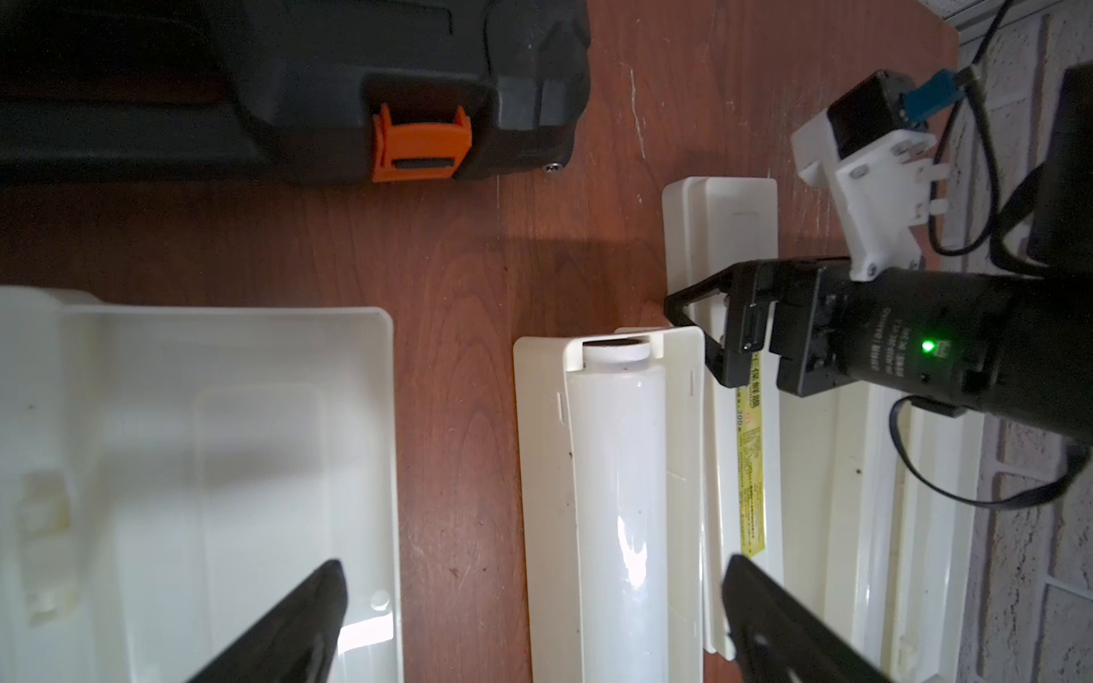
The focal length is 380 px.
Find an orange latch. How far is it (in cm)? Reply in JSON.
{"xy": [420, 147], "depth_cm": 14.1}
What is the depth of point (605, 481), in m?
0.185
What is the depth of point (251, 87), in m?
0.109
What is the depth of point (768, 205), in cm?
27.4
